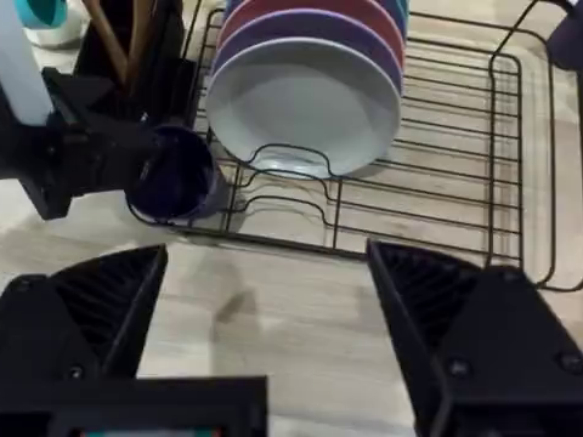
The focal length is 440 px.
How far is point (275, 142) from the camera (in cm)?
45.1
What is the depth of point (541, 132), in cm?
50.7
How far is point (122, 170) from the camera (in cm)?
29.0
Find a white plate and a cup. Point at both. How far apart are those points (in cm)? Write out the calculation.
White plate: pixel (305, 115), depth ≈ 41.9 cm
Cup: pixel (175, 176), depth ≈ 36.7 cm
Offset in the image plane ≈ 12.8 cm
Depth offset = 41.9 − 36.7 = 5.2 cm
Distance = √(offset in the image plane² + depth offset²) = √(12.8² + 5.2²) = 13.8 cm
